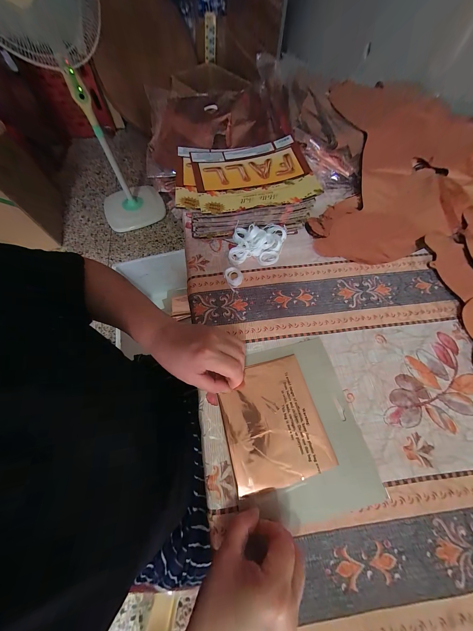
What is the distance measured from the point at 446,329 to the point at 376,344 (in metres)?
0.114

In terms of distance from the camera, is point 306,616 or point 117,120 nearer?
point 306,616

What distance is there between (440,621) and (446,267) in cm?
43.5

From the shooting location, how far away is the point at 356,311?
1.087 feet

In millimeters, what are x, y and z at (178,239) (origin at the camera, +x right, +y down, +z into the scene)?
(-353, -460, 1267)

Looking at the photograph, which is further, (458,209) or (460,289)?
(458,209)

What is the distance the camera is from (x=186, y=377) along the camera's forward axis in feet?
0.841

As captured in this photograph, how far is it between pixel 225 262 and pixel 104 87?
1.794m

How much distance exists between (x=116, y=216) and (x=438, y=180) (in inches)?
57.64

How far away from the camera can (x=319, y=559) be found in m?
0.217

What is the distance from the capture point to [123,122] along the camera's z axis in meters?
1.512

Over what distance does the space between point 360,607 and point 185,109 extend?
872 millimetres

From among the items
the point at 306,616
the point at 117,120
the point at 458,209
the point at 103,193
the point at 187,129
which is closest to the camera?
the point at 306,616

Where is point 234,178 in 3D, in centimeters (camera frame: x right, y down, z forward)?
(-0.4, -23.5, 35.6)

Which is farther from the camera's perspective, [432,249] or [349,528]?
[432,249]

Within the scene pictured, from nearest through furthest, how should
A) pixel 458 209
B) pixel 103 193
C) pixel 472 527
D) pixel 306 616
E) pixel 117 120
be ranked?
pixel 306 616
pixel 472 527
pixel 458 209
pixel 103 193
pixel 117 120

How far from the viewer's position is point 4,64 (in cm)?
110.9

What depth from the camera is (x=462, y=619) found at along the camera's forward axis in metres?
0.199

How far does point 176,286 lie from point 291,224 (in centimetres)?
82.4

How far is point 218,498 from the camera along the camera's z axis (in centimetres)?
23.7

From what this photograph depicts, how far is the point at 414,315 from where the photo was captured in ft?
1.072

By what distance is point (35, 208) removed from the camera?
1364 millimetres

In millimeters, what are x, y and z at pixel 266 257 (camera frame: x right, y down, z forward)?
(52, -100, 362)
